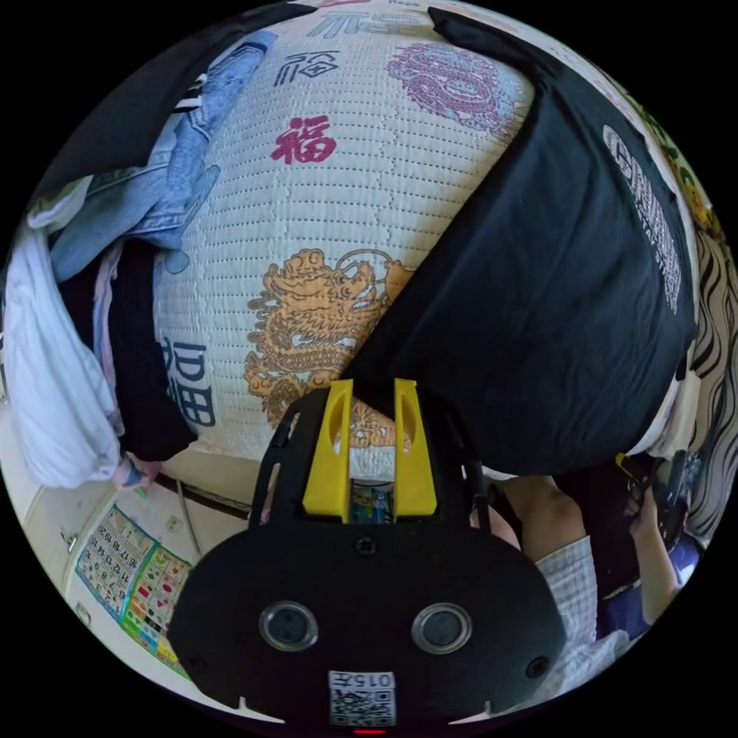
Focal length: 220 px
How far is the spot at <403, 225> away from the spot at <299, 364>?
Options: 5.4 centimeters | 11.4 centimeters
11.4 centimeters
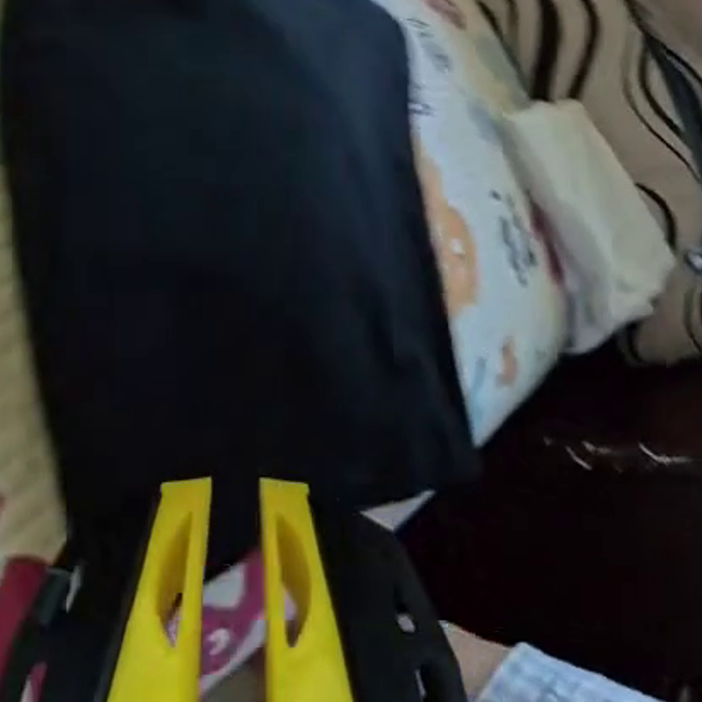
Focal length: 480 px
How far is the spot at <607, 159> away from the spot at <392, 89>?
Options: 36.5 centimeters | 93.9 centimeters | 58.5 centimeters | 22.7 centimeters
36.5 centimeters
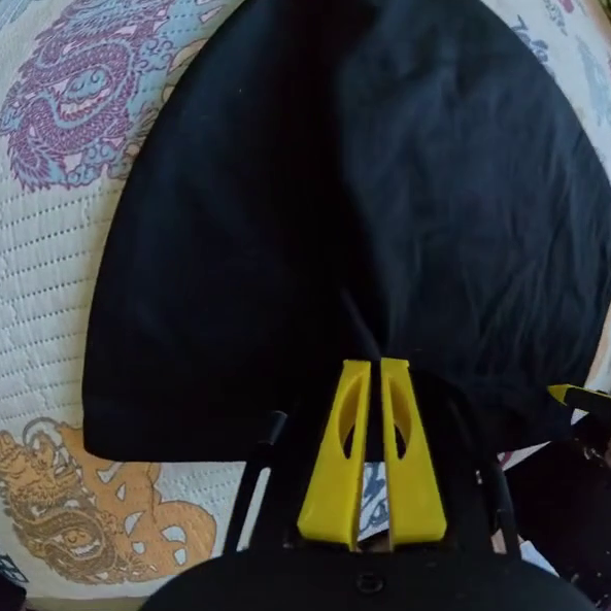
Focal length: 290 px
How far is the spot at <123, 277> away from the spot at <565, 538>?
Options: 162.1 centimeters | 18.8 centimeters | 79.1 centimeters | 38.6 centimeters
79.1 centimeters
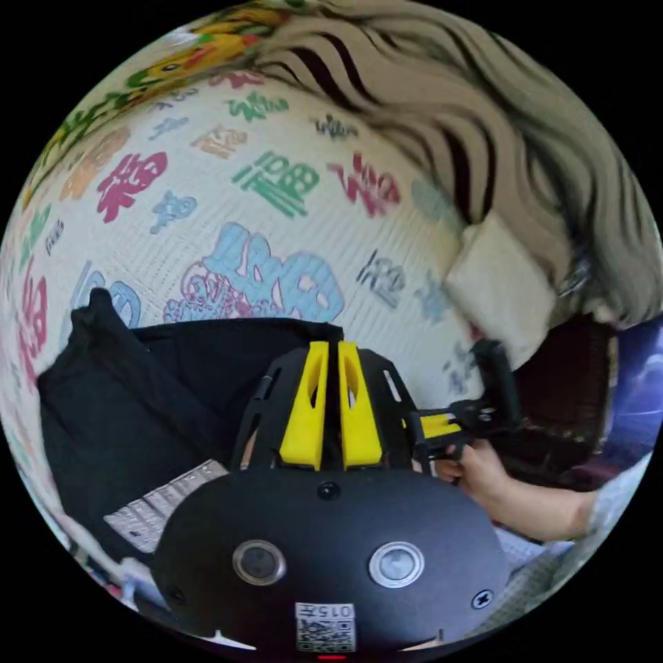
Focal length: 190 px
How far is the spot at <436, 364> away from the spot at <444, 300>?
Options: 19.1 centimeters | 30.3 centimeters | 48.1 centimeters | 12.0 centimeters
12.0 centimeters
